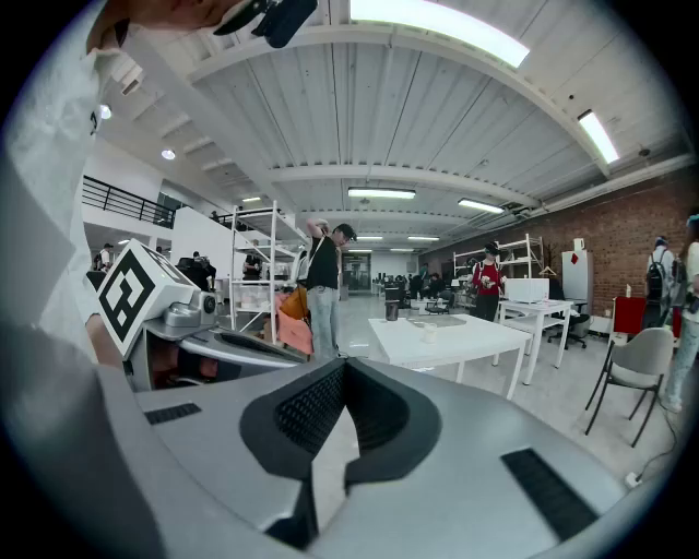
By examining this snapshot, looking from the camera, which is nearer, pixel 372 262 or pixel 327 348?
pixel 327 348

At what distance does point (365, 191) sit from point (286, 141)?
1480 mm

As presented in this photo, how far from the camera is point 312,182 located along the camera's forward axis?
9.878 ft

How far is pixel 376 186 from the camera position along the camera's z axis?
122.02 inches

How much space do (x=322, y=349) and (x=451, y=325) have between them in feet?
4.217

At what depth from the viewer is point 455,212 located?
4.103 m

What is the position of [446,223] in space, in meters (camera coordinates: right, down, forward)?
(2.991, -1.668, 4.519)

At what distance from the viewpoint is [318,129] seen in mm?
1681

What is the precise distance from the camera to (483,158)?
185.2 cm

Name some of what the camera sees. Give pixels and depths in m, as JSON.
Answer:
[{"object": "cup", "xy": [429, 332], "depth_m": 0.682}]

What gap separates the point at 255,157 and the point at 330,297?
2306 millimetres

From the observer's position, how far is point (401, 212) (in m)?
4.443

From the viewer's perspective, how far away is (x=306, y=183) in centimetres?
303.2

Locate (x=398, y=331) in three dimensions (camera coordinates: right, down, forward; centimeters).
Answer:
(27.5, 29.9, 87.5)

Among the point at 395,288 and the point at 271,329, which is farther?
the point at 271,329

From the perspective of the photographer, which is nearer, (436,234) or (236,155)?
(236,155)

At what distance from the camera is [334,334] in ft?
6.142

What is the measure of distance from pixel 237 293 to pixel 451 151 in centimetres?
367.5
